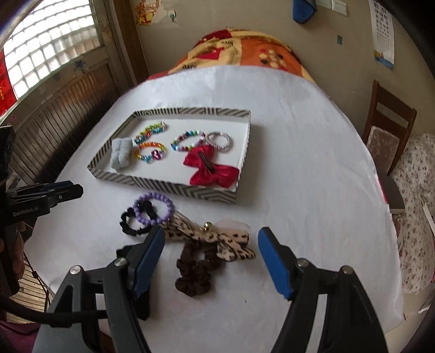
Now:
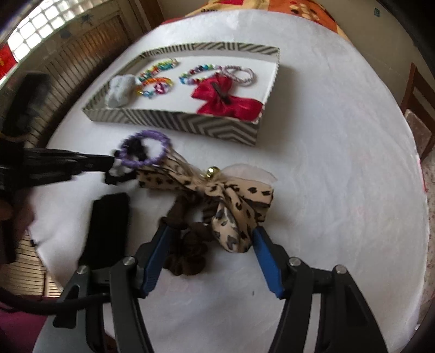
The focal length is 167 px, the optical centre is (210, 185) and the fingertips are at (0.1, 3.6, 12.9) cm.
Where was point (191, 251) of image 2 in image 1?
[200, 278]
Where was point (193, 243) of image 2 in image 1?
[201, 273]
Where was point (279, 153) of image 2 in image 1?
[253, 206]
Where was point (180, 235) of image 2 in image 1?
[192, 268]
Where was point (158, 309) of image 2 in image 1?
[179, 324]
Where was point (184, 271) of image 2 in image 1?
[197, 293]
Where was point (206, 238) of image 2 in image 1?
[210, 269]
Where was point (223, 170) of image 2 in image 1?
[214, 224]
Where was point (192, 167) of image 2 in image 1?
[193, 223]
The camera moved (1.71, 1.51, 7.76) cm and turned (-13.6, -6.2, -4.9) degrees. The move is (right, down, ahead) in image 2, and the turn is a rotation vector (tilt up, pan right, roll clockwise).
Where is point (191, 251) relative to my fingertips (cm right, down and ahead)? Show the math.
In image 1: (200, 278)
Lens distortion: significant, but it mostly cancels in the depth
With the camera's turn undone = (200, 278) rotated by (13.6, 6.2, 4.9) degrees = (213, 231)
Shift in x = 213 - 191 = 22 px
Pixels from centre = 213 - 210 = 3 px
Depth = (focal length × move right - pixels from centre × move ahead) / shift = (167 × 1.71 - 3 × 7.76) / 22 = (285.57 - 23.28) / 22 = 262.29 / 22 = 11.9 cm
Right of the camera ≈ -1.4 cm
Down from the camera ≈ 5.0 cm
From the fingertips = (right, down, depth) - fingertips = (-1.4, 5.0, 11.9) - (0.1, 3.6, 12.9) = (-1.5, 1.4, -1.0) cm
Is that point where the fingertips would close? maybe
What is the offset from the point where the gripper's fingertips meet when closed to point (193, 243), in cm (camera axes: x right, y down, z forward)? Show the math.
In image 1: (201, 273)
Lens distortion: significant, but it mostly cancels in the depth
With the camera's turn undone = (201, 273) rotated by (13.6, 6.2, 4.9) degrees = (214, 227)
Shift in x = 214 - 193 = 21 px
Pixels from centre = 214 - 210 = 4 px
Depth = (focal length × move right - pixels from centre × move ahead) / shift = (167 × 1.71 - 4 × 7.76) / 21 = (285.57 - 31.04) / 21 = 254.53 / 21 = 12.1 cm
Right of the camera ≈ -1.3 cm
Down from the camera ≈ 4.4 cm
From the fingertips = (right, down, depth) - fingertips = (-1.3, 4.4, 12.1) - (0.1, 3.6, 12.9) = (-1.4, 0.8, -0.8) cm
Is that point where the fingertips would close? yes
